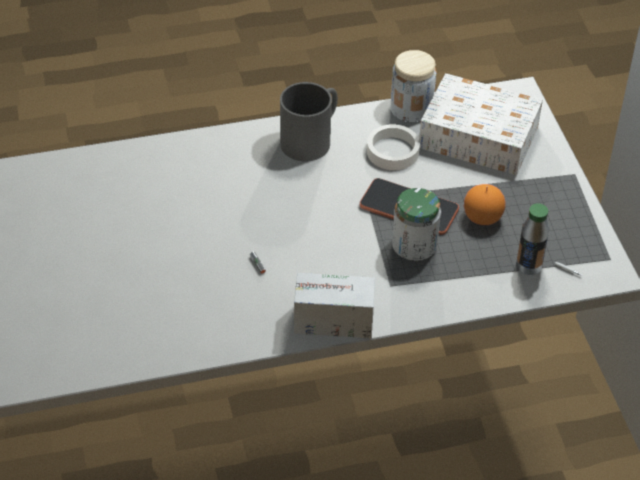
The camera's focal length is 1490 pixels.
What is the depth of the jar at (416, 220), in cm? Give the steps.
Actual span ≈ 12.0 cm
Endpoints: (414, 259), (419, 188)
Span in the image = √((419 - 414)² + (259 - 188)²) = 71 px
Depth = focal length × actual span / span in the image = 1490 × 12.0 / 71 = 251.8 cm
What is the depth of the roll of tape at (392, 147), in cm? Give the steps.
Actual span ≈ 9.2 cm
Endpoints: (367, 147), (419, 147)
Span in the image = 419 - 367 = 52 px
Depth = focal length × actual span / span in the image = 1490 × 9.2 / 52 = 263.6 cm
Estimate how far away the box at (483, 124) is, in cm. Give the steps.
Actual span ≈ 19.2 cm
Endpoints: (427, 109), (532, 138)
Span in the image = √((532 - 427)² + (138 - 109)²) = 109 px
Depth = focal length × actual span / span in the image = 1490 × 19.2 / 109 = 262.5 cm
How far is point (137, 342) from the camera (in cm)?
234.5
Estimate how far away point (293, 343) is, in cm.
234.9
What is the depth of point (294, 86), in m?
2.614
